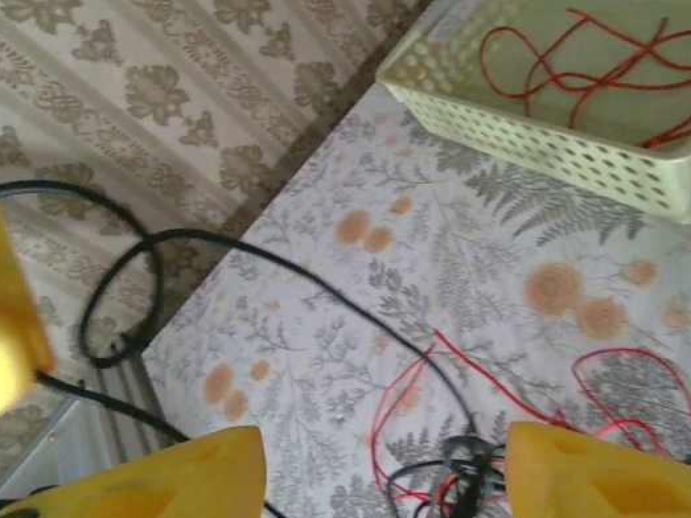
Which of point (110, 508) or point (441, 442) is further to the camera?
point (441, 442)

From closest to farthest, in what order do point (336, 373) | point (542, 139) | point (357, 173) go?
point (542, 139) < point (336, 373) < point (357, 173)

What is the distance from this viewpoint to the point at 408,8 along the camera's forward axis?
2.235 feet

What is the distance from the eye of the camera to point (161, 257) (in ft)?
2.16

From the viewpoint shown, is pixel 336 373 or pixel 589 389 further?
pixel 336 373

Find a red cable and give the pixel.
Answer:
(603, 79)

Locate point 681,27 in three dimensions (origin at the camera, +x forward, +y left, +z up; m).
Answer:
(0.389, -0.268, 0.185)

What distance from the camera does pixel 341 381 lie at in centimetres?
42.6

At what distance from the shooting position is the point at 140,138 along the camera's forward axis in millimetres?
588

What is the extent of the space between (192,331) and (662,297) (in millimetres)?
463

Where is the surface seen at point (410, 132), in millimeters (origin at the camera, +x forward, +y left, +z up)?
(532, -68, 131)

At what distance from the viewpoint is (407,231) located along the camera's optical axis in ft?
1.53

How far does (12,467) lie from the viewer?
25.93 inches

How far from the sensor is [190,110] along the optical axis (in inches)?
23.68

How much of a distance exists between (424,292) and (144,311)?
1.365ft

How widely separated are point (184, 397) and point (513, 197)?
0.38 metres

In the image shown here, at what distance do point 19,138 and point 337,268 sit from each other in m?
0.34

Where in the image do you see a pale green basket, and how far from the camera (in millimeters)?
(547,134), 333 millimeters

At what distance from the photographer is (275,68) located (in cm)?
62.8
